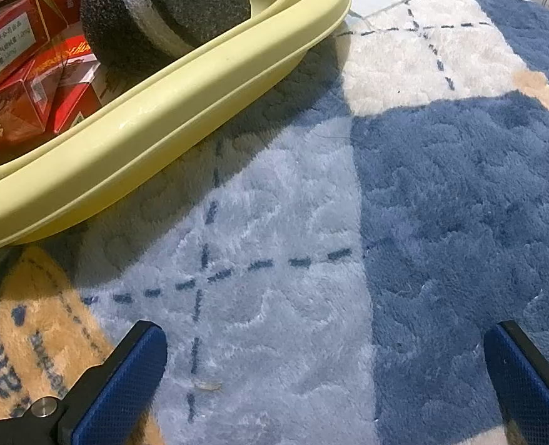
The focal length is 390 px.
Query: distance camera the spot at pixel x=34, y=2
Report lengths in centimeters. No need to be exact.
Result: approx. 17 cm
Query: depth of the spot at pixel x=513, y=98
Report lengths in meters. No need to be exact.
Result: approx. 0.16 m
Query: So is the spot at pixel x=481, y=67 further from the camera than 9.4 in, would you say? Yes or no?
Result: no
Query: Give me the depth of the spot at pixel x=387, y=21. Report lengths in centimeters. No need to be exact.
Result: approx. 20 cm
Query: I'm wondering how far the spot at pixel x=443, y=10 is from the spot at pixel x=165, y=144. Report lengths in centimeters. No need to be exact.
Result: approx. 20 cm
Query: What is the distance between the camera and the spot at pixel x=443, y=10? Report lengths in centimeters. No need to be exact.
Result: approx. 20 cm
